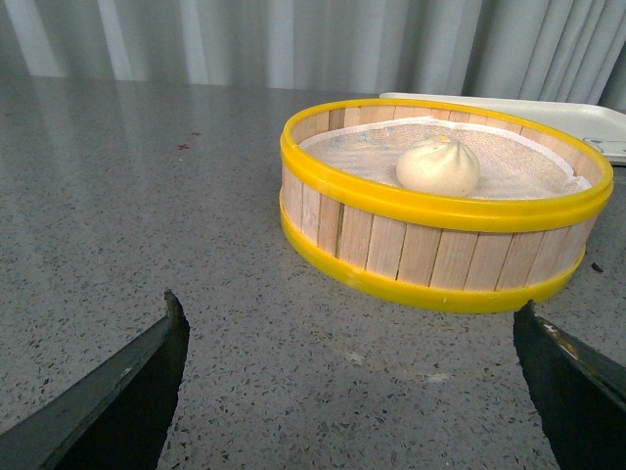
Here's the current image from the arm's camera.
does the tool need to go right to center on the cream-white pleated bun seen at (439, 164)
Answer yes or no. yes
find the forward offset of the cream-white pleated bun seen at (439, 164) from the fingertips along the gripper's pointing direction around 17.5 cm
How far is the yellow-rimmed wooden steamer basket seen at (430, 250) from my fingertips? around 11.1 cm
